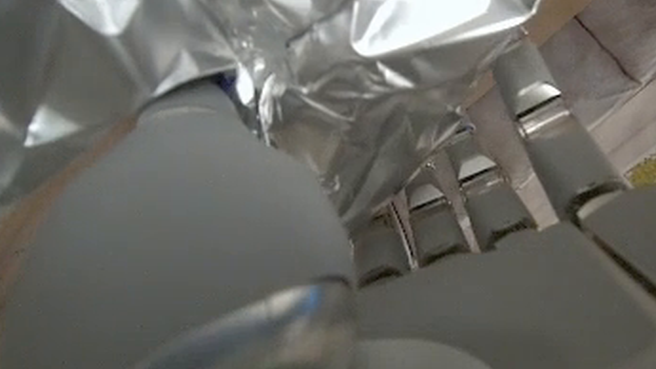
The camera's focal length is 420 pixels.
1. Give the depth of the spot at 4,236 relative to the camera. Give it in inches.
7.7 in.
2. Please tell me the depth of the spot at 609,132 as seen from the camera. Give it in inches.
18.0 in.
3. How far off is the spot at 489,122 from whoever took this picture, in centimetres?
54.1 cm.
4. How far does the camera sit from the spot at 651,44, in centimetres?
41.6 cm.
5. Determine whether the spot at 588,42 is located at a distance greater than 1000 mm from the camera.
No.
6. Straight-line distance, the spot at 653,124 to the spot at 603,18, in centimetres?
12.7 cm.
